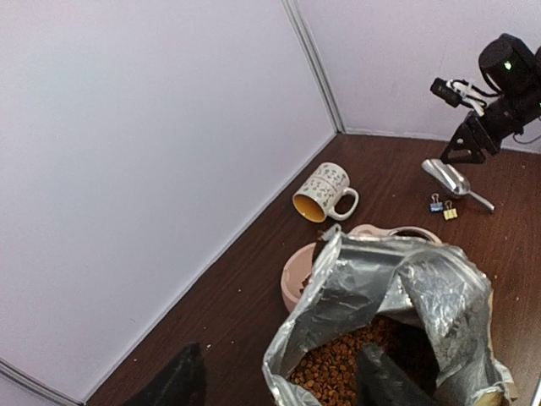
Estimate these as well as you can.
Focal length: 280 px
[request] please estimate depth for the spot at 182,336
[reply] Approx. 55.5cm
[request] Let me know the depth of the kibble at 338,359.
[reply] Approx. 25.7cm
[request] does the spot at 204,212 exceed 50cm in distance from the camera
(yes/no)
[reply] Yes
